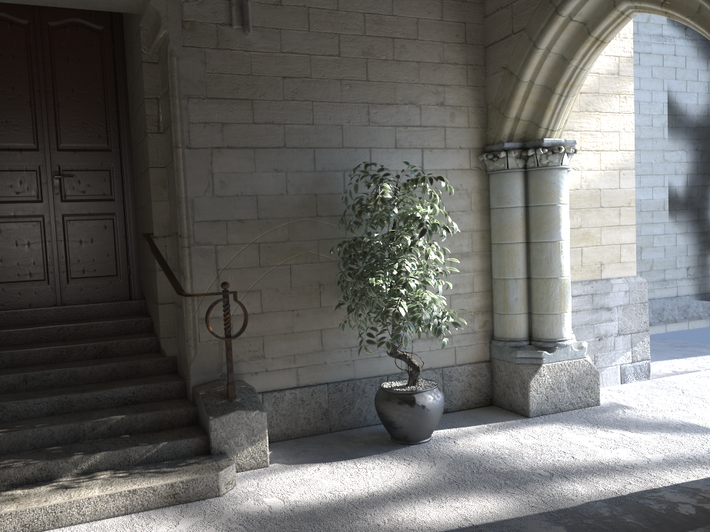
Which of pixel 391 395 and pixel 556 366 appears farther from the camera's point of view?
pixel 556 366

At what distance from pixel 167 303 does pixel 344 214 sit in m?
1.21

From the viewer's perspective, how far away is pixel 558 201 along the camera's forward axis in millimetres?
4323

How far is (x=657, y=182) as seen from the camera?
7852 millimetres

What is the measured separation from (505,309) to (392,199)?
3.89 ft

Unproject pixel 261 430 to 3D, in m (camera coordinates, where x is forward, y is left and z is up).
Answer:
(3.52, 0.49, -0.86)

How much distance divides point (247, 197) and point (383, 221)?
0.82 m

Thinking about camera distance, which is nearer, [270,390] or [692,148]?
[270,390]

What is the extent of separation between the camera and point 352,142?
415 cm

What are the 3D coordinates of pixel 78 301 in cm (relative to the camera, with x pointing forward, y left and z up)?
(462, 189, -24)

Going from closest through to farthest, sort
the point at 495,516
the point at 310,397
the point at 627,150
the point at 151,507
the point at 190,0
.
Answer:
the point at 495,516 → the point at 151,507 → the point at 190,0 → the point at 310,397 → the point at 627,150

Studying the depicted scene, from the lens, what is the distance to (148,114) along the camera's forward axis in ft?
13.2

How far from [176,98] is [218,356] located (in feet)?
4.72

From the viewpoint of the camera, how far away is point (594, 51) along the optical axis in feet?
13.0

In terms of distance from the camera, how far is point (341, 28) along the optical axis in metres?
4.11

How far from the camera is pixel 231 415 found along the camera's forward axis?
345 cm

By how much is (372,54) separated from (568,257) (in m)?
1.77

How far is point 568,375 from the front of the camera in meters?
4.38

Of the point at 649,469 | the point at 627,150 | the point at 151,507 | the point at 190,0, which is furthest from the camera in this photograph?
the point at 627,150

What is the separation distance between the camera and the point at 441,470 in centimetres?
338

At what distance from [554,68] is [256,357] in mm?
2481

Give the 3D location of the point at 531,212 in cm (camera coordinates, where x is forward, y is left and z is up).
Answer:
(439, -113, 34)

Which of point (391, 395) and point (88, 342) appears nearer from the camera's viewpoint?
point (391, 395)
